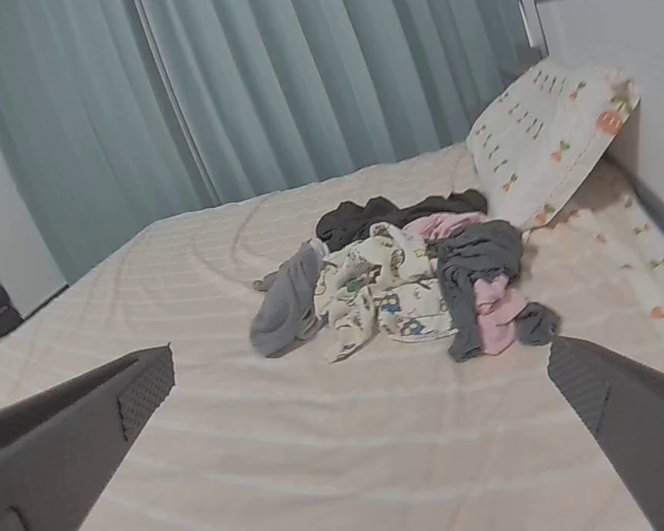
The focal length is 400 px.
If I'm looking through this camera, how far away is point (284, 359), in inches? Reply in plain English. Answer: The camera is separated from point (284, 359) by 29 in.
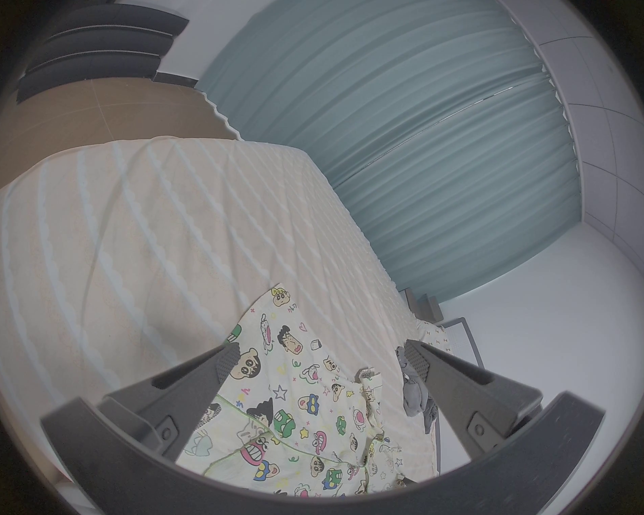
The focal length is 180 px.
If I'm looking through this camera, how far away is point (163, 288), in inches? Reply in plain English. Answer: The camera is separated from point (163, 288) by 7 in.
